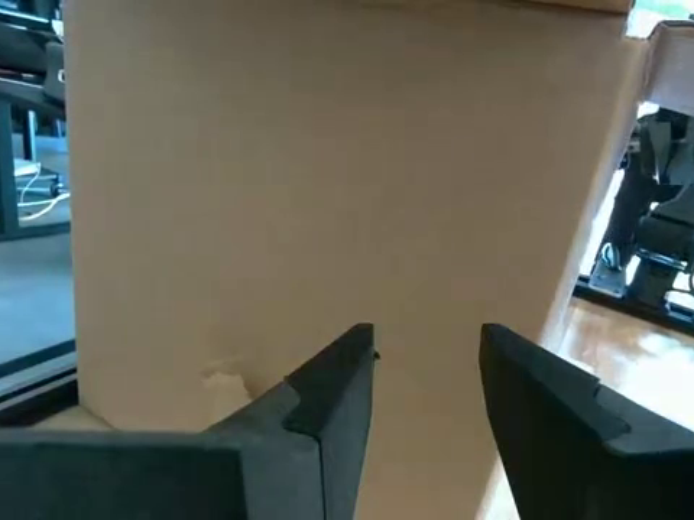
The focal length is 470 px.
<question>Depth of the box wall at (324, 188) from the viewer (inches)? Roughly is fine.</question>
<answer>It's 7 inches away.</answer>
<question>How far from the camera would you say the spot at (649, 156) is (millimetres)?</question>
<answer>Roughly 476 millimetres.</answer>
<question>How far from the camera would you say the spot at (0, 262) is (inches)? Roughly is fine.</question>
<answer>Somewhere near 83 inches.</answer>
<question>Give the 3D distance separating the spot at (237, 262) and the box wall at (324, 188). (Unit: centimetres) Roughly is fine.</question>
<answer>The distance is about 6 centimetres.</answer>
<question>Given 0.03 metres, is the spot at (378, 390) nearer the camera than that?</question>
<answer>nope</answer>
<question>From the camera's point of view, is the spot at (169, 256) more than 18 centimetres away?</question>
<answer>yep</answer>
